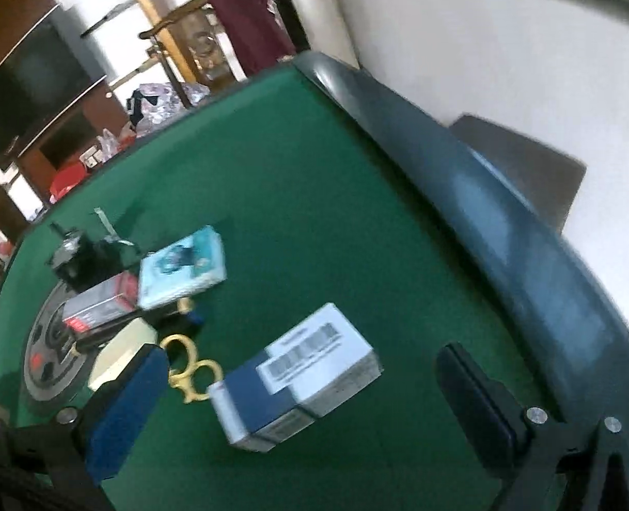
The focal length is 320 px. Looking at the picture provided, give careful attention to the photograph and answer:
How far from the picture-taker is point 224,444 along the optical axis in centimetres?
15.6

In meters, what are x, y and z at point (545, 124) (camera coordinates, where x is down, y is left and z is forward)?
(-0.406, -0.720, 0.734)

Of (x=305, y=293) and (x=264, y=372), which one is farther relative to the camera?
(x=305, y=293)

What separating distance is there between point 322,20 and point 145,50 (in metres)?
1.113

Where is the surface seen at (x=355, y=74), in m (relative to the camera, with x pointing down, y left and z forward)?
(-0.257, -0.060, 0.399)

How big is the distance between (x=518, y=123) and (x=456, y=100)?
35.6 cm

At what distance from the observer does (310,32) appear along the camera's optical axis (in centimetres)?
144.8

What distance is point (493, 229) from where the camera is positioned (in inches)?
7.04

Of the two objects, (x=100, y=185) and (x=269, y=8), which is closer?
(x=100, y=185)

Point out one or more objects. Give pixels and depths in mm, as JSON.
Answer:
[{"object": "blue-and-white box", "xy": [299, 376], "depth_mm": 133}, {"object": "red-and-grey box", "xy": [103, 307], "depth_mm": 233}, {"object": "teal packet", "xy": [183, 273], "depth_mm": 229}]

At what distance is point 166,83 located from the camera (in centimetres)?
146.0

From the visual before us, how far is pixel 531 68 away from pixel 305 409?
1034 millimetres

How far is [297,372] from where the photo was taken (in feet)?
0.439

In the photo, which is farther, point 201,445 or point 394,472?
point 201,445

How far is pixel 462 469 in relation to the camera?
11.2cm

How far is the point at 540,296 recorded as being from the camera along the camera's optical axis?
14.3cm

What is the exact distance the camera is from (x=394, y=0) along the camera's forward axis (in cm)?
103.5

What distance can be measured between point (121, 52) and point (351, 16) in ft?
4.714
